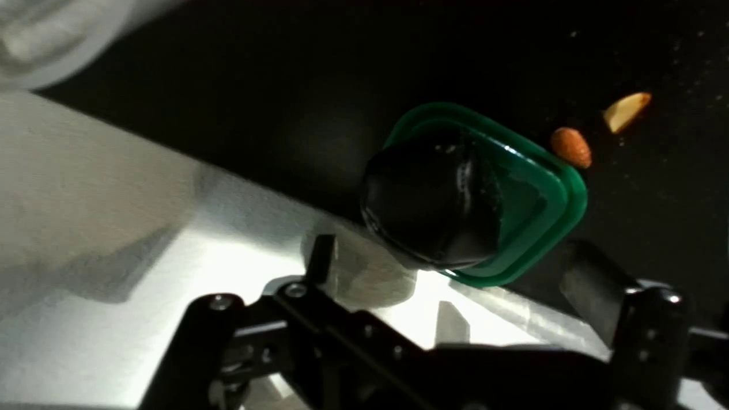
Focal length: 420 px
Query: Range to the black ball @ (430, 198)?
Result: Approximately 152 millimetres.
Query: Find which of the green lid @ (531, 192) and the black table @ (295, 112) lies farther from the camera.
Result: The black table is the farther one.
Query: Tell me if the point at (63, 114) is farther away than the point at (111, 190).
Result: yes
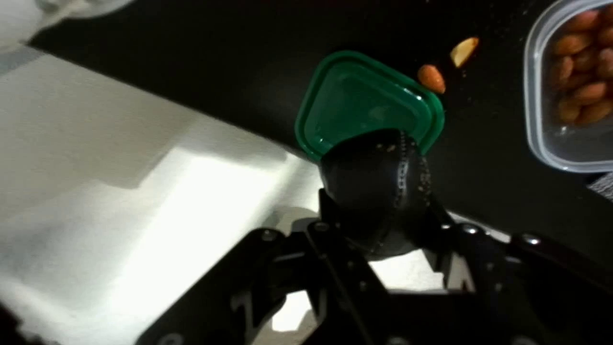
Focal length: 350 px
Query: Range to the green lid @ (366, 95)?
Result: Approximately 230 millimetres.
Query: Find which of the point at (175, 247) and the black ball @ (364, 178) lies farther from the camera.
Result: The point at (175, 247) is the farther one.
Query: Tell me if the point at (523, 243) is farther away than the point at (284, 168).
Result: no
